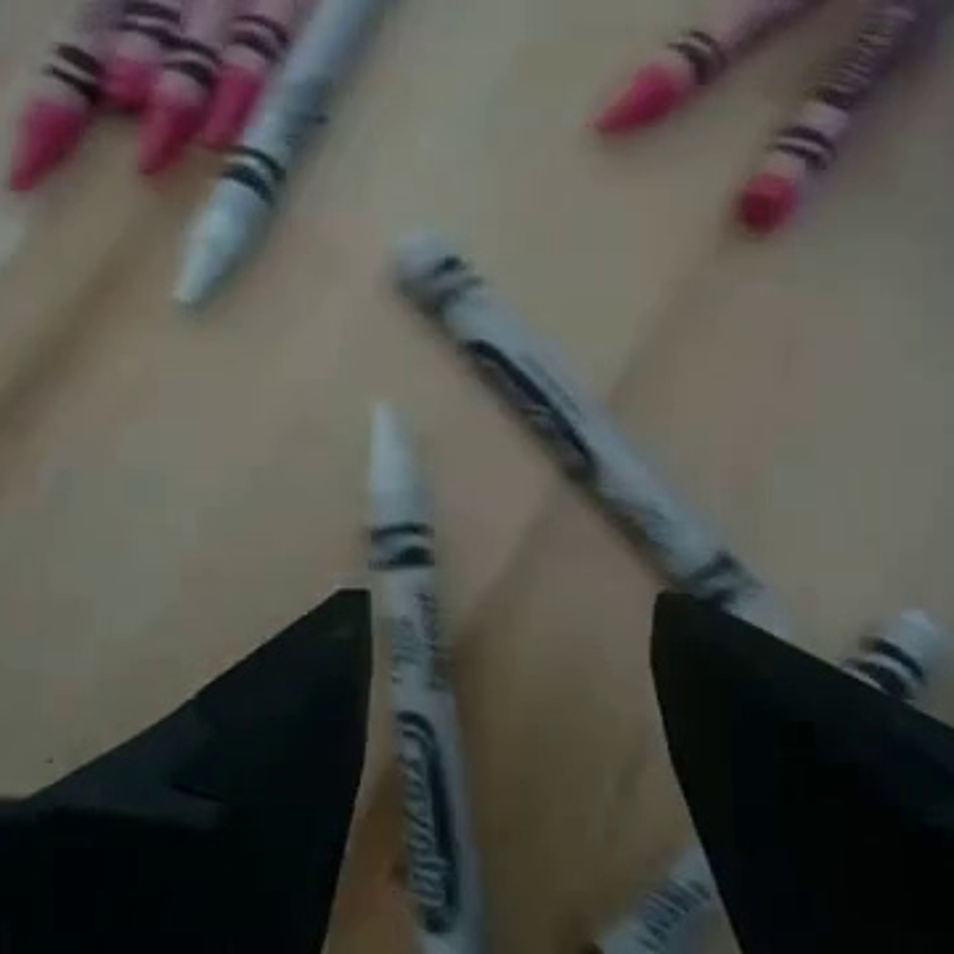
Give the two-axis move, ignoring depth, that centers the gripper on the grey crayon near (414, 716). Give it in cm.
1 centimeter left / 2 centimeters down
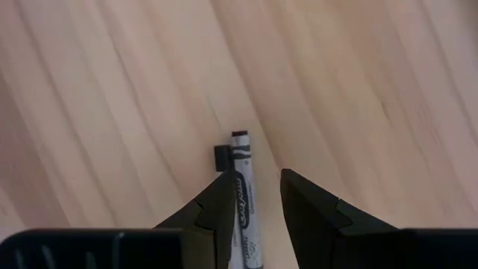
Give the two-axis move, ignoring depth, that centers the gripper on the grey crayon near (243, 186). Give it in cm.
1 centimeter left / 1 centimeter down
